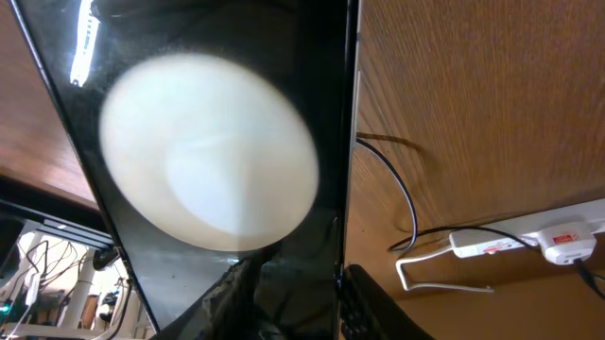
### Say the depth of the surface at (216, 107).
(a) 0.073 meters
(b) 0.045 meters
a

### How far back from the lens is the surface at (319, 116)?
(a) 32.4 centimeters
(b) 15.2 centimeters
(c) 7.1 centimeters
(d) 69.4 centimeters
c

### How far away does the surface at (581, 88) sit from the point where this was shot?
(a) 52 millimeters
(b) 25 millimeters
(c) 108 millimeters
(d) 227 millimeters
d

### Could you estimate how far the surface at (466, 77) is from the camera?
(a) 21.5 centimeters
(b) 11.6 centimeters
a

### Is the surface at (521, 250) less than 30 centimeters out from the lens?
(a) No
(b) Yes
a

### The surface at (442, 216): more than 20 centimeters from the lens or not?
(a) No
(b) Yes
b

